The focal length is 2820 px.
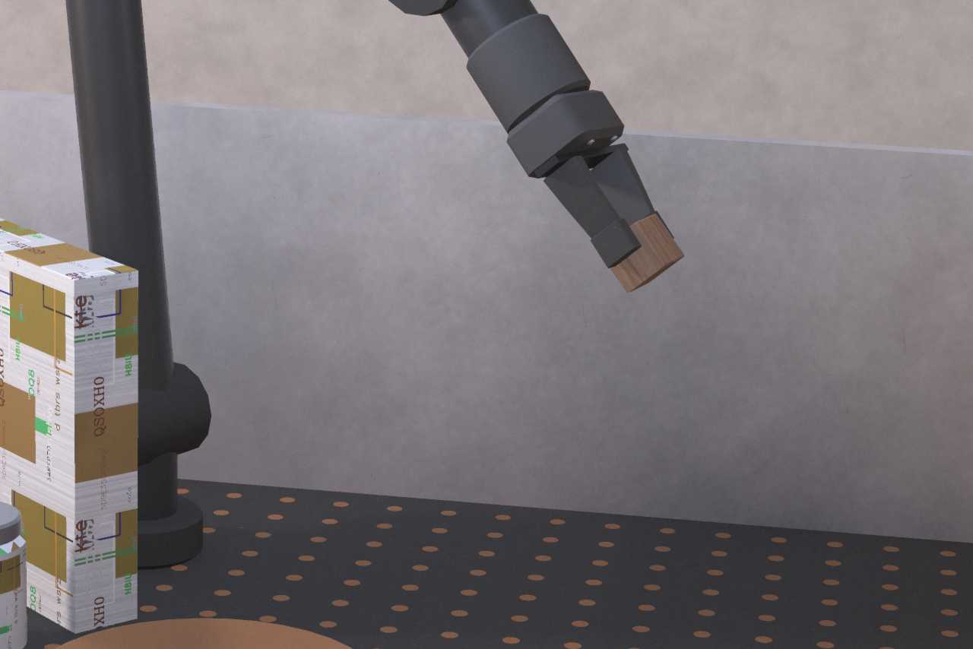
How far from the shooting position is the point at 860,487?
2.356 m

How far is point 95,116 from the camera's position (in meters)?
2.167

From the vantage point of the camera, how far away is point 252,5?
13.593 feet

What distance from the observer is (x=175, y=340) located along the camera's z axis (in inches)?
95.04

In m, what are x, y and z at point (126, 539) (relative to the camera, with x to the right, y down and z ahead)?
(-0.267, 0.160, 2.095)

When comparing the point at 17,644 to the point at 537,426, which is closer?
the point at 17,644

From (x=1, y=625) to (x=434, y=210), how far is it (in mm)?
550

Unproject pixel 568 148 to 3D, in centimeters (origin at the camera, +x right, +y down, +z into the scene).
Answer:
(5.5, -11.8, 188.7)

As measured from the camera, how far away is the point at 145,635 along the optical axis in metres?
2.028

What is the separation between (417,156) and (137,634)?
518 mm

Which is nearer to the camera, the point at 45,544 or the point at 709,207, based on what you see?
the point at 45,544

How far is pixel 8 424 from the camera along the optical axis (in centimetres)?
211.7

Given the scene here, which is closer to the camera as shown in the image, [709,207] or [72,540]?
[72,540]

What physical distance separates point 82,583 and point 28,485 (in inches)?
3.47

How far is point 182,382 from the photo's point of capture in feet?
7.324

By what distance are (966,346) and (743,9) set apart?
1898mm

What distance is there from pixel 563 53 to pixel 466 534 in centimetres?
55.6

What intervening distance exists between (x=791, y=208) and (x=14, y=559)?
70.7 centimetres

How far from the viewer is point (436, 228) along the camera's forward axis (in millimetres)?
2355

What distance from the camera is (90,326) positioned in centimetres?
203.2

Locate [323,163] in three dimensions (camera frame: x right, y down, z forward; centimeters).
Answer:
(-13.6, -13.4, 235.5)
